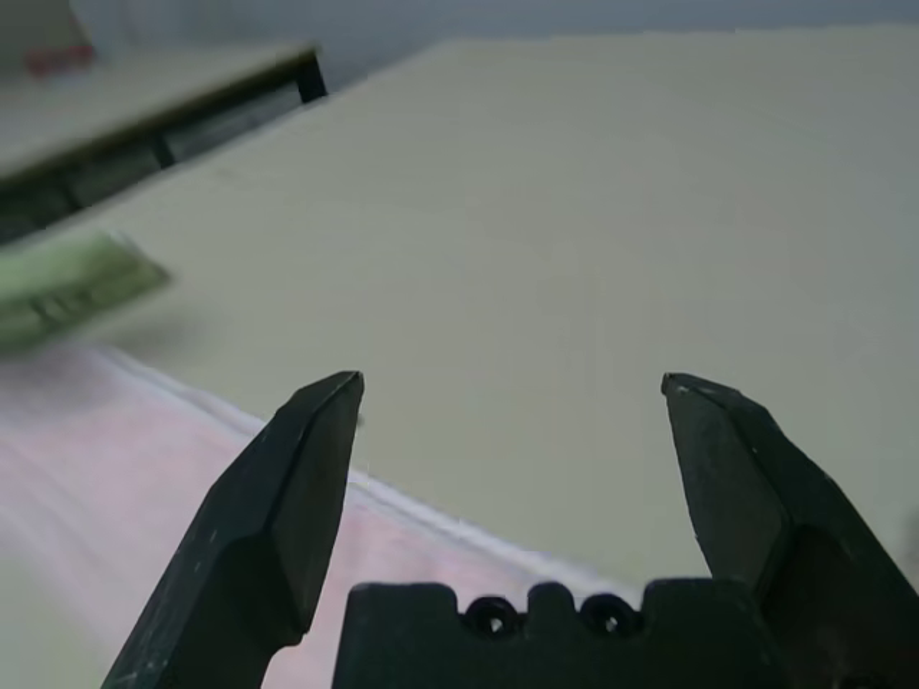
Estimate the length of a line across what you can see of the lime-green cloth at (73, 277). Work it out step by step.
True span ≈ 7.2 cm
Edges: (63, 237), (85, 321)
Span in the image = √((85 − 63)² + (321 − 237)²) = 87 px
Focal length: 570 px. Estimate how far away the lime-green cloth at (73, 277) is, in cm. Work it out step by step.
Depth = focal length × true span / span in the image = 570 × 7.2 / 87 = 47.2 cm
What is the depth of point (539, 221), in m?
0.475
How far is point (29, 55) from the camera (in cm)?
201.4
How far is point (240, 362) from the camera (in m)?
0.389
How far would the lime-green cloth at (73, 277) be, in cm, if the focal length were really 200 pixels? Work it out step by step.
Depth = focal length × true span / span in the image = 200 × 7.2 / 87 = 16.6 cm
